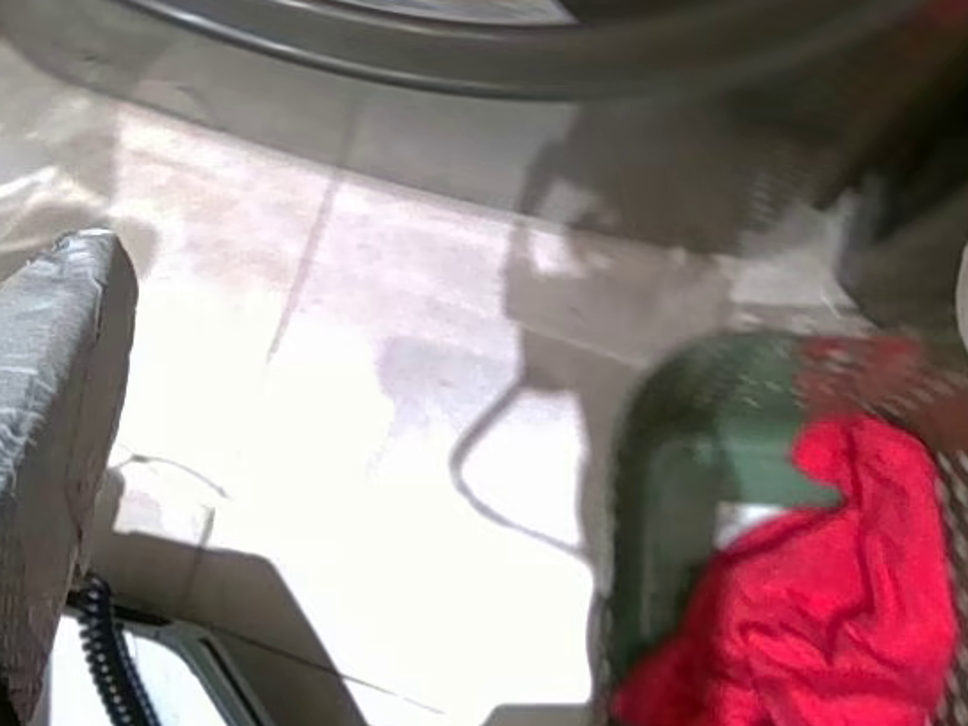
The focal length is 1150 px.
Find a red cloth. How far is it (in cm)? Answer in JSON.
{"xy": [785, 691], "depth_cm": 76.9}
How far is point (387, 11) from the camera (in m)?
0.641
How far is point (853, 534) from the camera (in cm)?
81.1
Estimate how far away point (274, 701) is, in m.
0.889
